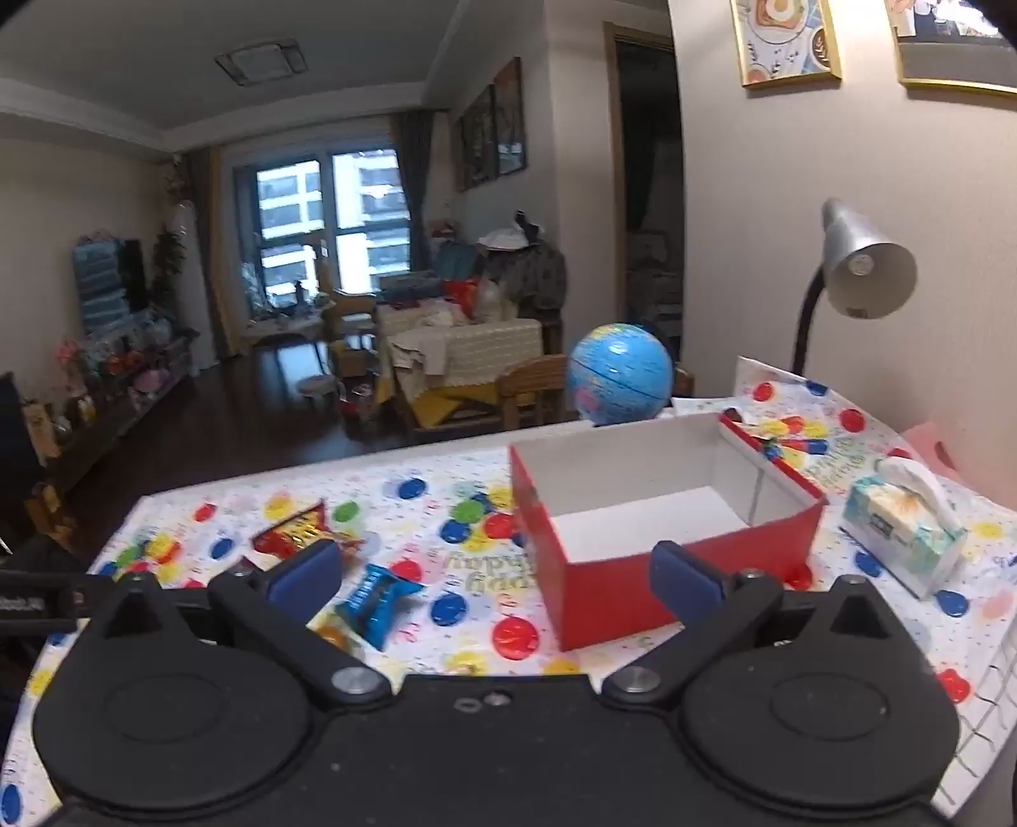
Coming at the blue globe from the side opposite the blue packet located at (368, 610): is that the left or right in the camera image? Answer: right
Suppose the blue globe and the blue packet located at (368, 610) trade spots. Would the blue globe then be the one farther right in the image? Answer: no
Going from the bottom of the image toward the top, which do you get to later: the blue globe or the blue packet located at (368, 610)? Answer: the blue globe
